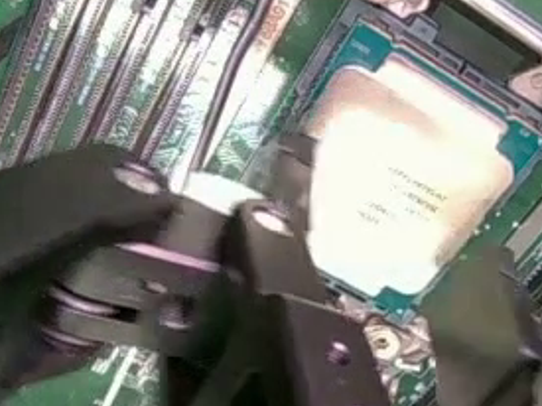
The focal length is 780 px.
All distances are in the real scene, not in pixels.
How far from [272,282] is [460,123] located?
7.0cm

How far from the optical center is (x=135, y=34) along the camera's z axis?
0.520 feet

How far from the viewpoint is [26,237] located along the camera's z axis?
9.1 cm

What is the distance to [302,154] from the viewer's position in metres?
0.151

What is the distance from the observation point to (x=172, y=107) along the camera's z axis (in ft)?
0.541

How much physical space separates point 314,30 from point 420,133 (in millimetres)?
29

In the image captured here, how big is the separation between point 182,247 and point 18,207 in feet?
0.081

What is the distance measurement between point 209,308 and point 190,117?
64mm

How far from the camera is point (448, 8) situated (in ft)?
0.494

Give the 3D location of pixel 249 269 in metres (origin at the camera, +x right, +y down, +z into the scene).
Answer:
(-0.003, 0.009, 0.104)

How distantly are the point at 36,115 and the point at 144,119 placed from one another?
2.2 centimetres

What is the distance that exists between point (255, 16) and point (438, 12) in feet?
0.115

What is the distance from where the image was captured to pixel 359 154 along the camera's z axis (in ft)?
0.522

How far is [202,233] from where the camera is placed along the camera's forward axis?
118 mm

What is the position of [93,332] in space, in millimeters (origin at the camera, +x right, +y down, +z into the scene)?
(-25, 18, 109)

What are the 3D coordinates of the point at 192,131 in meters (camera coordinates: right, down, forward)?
(-0.016, -0.015, 0.167)

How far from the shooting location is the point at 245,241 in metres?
0.110

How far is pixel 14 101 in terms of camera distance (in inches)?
6.54
